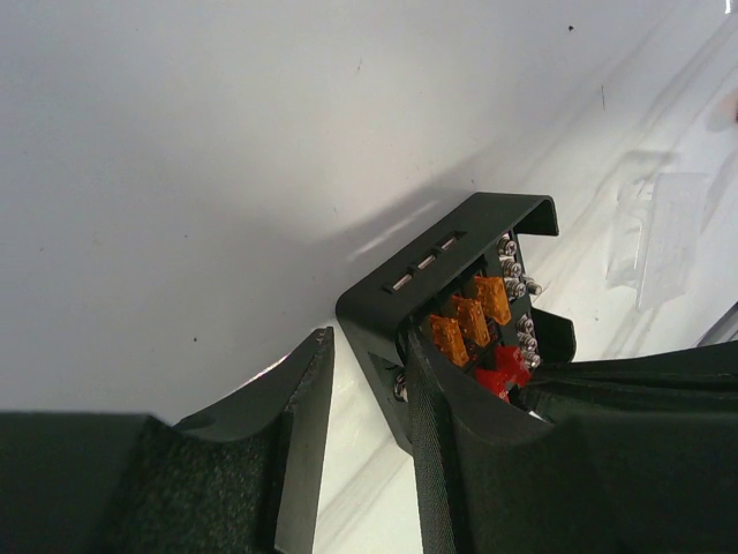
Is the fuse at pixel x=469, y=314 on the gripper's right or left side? Right
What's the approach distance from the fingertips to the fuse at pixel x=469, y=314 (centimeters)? 0.9 cm
